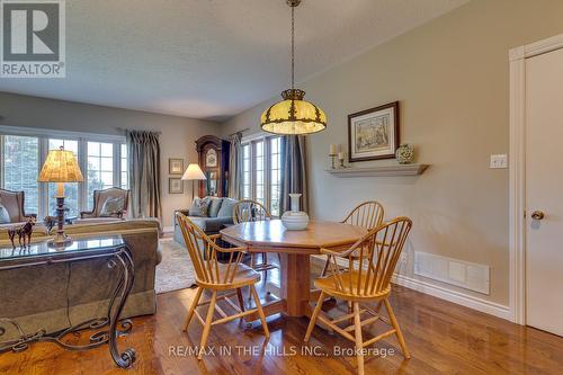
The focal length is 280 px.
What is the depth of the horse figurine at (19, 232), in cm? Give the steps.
Edge pixels: (29, 217), (29, 245)
Actual size ≈ 18.4 cm
Size in the image = 245 - 217 = 28 px
Distance = focal length * actual size / size in the image = 280 * 18.4 / 28 = 184.0 cm
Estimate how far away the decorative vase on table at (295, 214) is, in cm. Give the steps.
Edge pixels: (295, 193), (295, 230)
Actual size ≈ 30.3 cm
Size in the image = 230 - 193 = 37 px
Distance = focal length * actual size / size in the image = 280 * 30.3 / 37 = 229.3 cm
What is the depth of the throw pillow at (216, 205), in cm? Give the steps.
Edge pixels: (217, 197), (212, 217)
Actual size ≈ 36.9 cm
Size in the image = sqrt((217 - 212)^2 + (217 - 197)^2) = 21 px
Distance = focal length * actual size / size in the image = 280 * 36.9 / 21 = 492.0 cm
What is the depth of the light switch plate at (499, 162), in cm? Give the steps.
Edge pixels: (489, 161), (508, 161)
Actual size ≈ 15.1 cm
Size in the image = 508 - 489 = 19 px
Distance = focal length * actual size / size in the image = 280 * 15.1 / 19 = 222.5 cm
